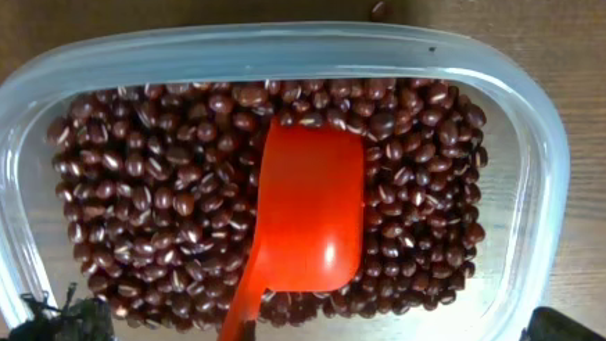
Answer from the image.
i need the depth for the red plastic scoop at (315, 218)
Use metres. Seen from the camera, the red plastic scoop at (315, 218) lies at a depth of 0.129 metres.
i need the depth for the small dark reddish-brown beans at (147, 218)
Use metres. Seen from the camera, the small dark reddish-brown beans at (147, 218) lies at a depth of 0.143 metres.
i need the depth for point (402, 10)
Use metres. Seen from the camera, point (402, 10) lies at a depth of 0.171 metres.
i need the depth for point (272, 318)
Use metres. Seen from the camera, point (272, 318) lies at a depth of 0.162 metres.
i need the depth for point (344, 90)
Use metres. Seen from the camera, point (344, 90) lies at a depth of 0.129 metres.
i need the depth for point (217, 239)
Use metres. Seen from the camera, point (217, 239) lies at a depth of 0.149 metres.
